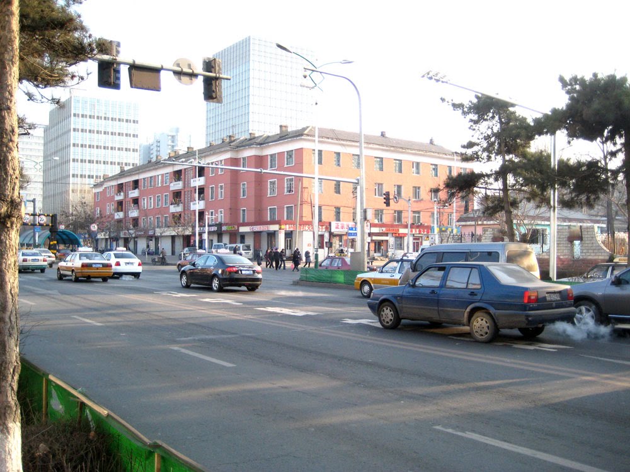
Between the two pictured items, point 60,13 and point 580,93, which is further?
point 580,93

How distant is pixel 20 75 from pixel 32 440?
6.75 metres

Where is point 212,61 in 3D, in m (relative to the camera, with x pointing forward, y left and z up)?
(13.28, 2.32, 3.95)

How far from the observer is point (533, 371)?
861 cm

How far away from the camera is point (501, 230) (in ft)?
114

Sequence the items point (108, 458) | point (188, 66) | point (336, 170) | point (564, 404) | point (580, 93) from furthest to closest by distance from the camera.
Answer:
point (336, 170)
point (580, 93)
point (188, 66)
point (564, 404)
point (108, 458)

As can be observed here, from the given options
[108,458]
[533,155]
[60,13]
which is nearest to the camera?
[108,458]

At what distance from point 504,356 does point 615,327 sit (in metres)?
5.07

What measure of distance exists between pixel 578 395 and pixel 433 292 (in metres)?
4.76

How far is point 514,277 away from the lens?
11258mm

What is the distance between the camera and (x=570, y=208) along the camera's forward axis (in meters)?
18.1

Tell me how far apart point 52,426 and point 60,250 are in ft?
198

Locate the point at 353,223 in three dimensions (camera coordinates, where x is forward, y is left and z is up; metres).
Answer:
(67.06, -4.37, 1.41)

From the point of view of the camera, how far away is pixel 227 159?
7294cm

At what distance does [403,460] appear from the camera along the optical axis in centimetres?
498

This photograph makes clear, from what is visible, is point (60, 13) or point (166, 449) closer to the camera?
point (166, 449)

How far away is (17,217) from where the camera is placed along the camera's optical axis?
3.47 meters

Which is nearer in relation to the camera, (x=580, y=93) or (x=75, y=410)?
(x=75, y=410)

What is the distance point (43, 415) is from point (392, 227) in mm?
68110

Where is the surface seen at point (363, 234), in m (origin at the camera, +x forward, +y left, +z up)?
(27.09, -2.26, 0.07)

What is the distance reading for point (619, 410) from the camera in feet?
21.6

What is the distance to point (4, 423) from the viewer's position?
11.3 ft

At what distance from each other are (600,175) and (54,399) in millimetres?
16574
